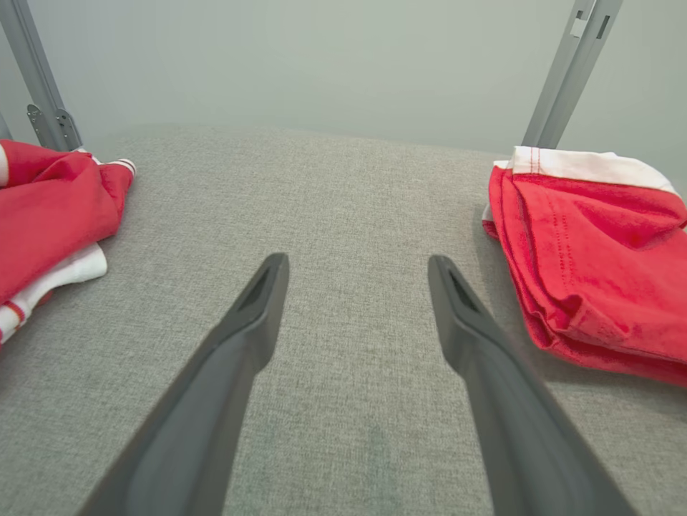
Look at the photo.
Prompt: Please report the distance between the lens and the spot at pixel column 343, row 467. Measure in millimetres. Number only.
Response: 145

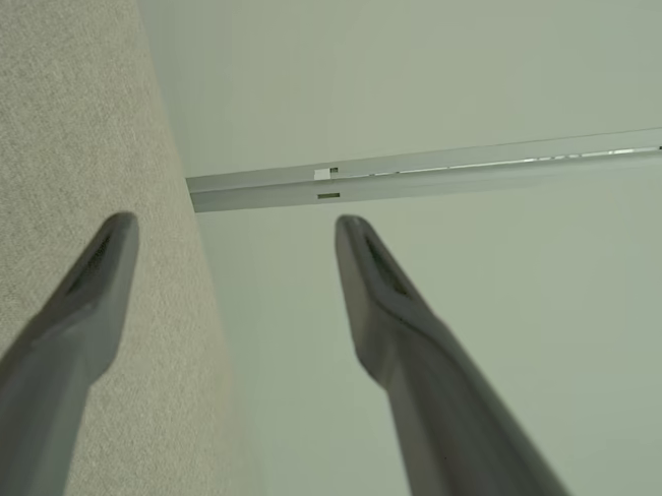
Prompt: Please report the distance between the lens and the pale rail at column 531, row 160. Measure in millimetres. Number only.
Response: 783

